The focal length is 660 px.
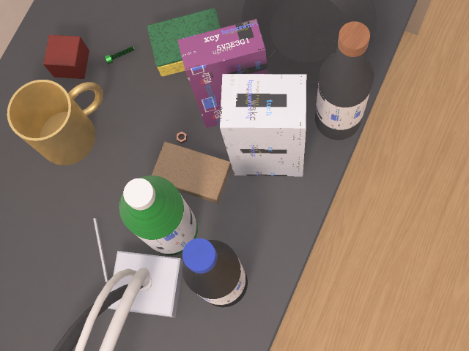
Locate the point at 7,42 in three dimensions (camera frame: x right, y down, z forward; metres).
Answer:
(-0.438, -0.258, 1.272)

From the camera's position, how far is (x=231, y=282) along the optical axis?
2.205ft

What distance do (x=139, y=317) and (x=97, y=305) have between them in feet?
0.616

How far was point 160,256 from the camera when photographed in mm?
804

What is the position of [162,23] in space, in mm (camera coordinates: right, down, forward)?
(-97, -204, 880)

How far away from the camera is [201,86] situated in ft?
2.454

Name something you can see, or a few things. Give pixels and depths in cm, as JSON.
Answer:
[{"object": "box", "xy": [193, 171], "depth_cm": 83.8}]

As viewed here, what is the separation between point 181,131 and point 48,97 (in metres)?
0.175

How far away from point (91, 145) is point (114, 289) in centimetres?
20.8

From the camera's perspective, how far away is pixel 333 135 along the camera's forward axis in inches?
33.16

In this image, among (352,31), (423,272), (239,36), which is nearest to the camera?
(352,31)

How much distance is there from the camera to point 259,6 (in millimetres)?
901

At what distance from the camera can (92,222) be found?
0.853 metres

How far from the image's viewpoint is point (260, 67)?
2.423ft

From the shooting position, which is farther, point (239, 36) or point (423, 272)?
point (423, 272)

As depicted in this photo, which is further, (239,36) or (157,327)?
(157,327)

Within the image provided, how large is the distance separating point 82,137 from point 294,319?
0.881m

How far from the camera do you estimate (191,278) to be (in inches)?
25.98
